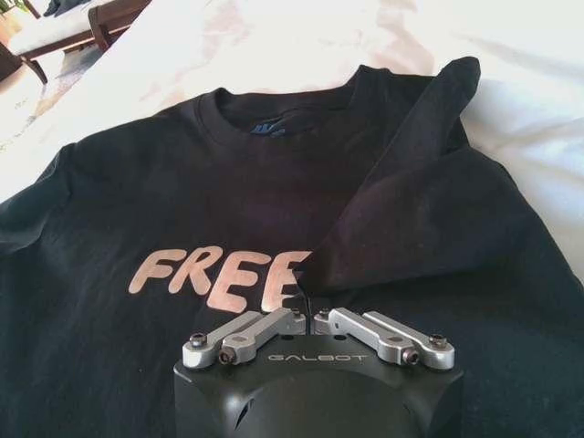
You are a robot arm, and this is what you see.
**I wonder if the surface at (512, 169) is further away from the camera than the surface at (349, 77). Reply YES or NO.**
NO

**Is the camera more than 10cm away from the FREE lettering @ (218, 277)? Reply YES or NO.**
YES

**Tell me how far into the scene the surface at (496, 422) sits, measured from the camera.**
Around 14.9cm

